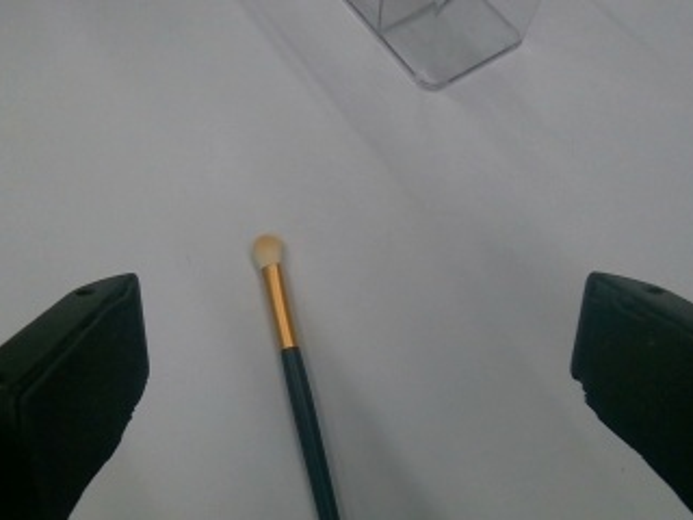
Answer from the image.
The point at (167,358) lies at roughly 0.179 meters from the camera.
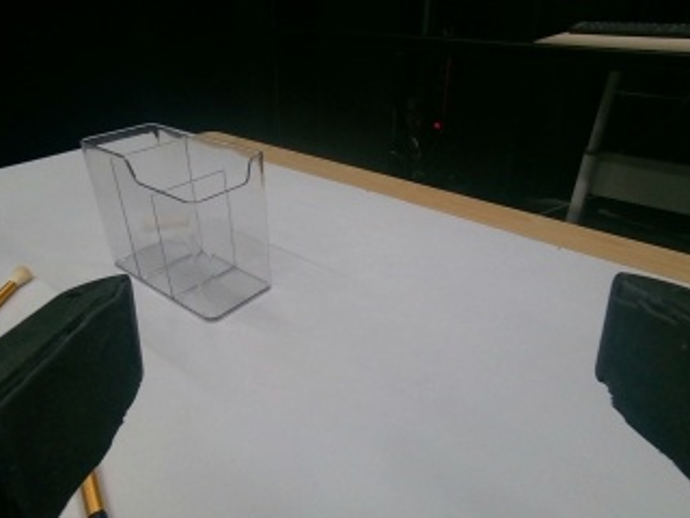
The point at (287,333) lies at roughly 0.301 meters from the camera.
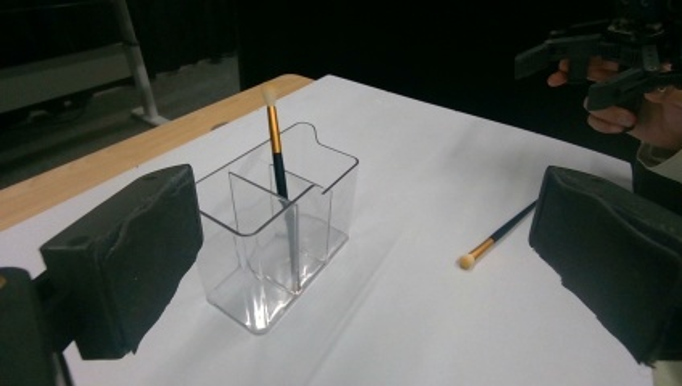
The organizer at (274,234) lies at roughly 0.206 meters from the camera.
